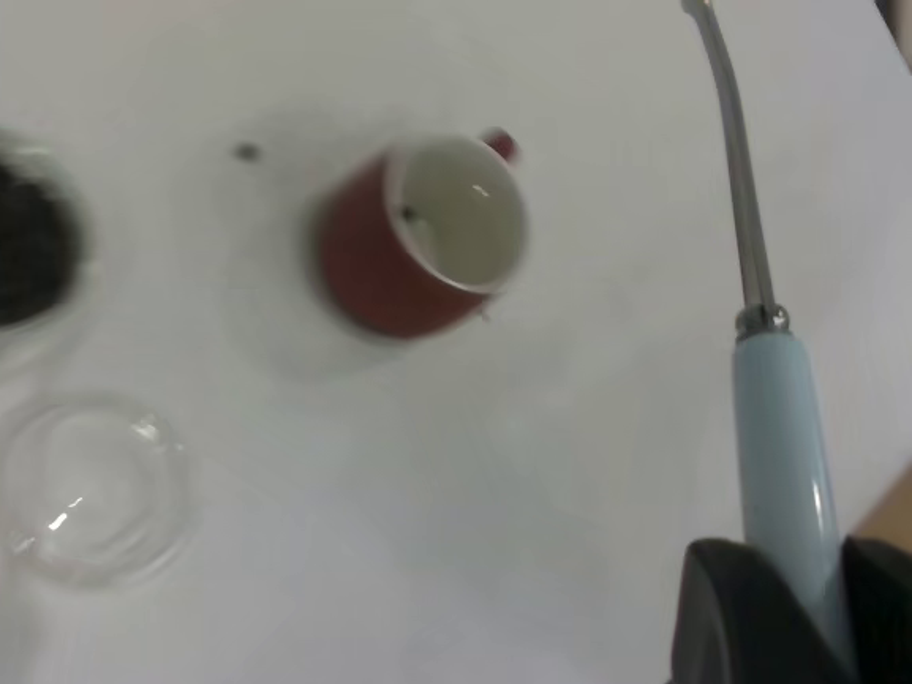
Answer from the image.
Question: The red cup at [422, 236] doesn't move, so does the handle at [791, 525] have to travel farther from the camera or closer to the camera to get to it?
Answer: Farther

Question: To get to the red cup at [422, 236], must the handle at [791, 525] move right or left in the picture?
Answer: Left

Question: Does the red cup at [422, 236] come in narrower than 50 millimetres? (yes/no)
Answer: No

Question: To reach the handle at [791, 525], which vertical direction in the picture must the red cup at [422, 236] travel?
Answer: Down

